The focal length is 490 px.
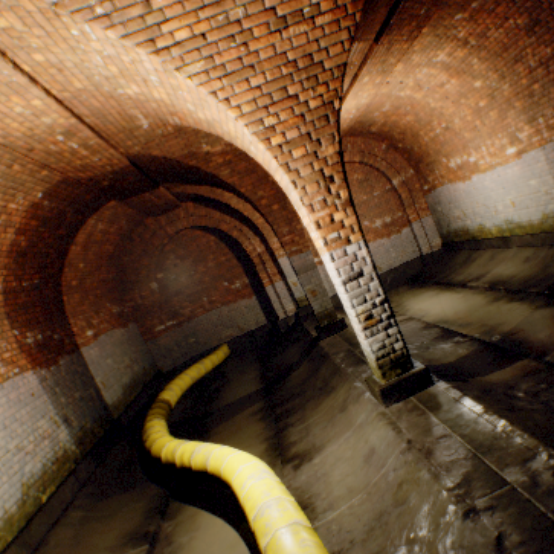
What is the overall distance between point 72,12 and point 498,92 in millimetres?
7818

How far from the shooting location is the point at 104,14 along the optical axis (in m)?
3.96

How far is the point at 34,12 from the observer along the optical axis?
154 inches

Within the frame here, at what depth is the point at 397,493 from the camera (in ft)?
12.4

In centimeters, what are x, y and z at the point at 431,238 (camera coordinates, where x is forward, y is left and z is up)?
(1512, -493, 117)

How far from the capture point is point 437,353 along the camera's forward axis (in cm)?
702

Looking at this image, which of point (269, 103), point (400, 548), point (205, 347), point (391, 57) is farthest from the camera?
point (205, 347)

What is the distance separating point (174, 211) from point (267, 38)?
10.7 m

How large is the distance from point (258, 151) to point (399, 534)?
386 centimetres

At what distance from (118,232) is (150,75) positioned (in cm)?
885

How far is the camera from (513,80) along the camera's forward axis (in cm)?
851

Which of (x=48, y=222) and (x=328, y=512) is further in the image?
(x=48, y=222)

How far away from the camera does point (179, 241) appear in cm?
1552

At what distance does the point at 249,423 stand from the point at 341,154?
5200mm

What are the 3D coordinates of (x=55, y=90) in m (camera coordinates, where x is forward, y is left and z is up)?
(5.42, 2.16, 1.82)

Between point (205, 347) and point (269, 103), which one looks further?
point (205, 347)

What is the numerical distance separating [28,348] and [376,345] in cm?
583

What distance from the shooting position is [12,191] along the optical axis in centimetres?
728

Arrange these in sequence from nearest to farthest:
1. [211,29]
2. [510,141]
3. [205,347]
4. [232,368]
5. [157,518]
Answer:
1. [211,29]
2. [157,518]
3. [510,141]
4. [232,368]
5. [205,347]

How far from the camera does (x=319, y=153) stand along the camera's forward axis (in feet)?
16.6

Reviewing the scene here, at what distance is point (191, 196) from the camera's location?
13.6 meters

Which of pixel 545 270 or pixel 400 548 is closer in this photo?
pixel 400 548

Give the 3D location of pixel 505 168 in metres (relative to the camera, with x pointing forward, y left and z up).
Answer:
(10.18, -4.94, 2.30)
